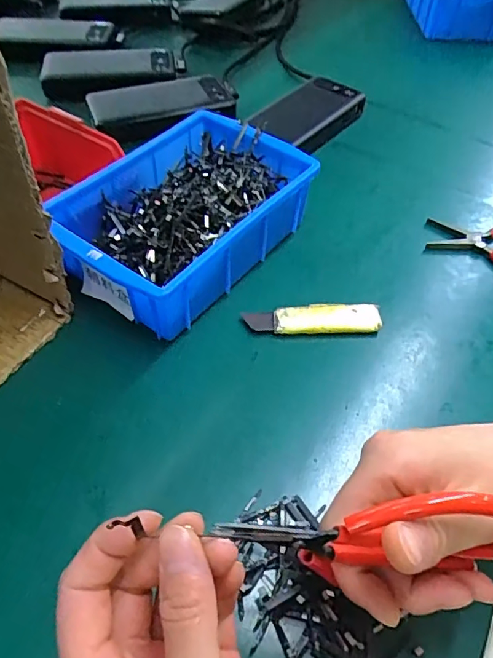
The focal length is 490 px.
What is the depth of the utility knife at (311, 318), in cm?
38.8
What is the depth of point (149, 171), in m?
0.38
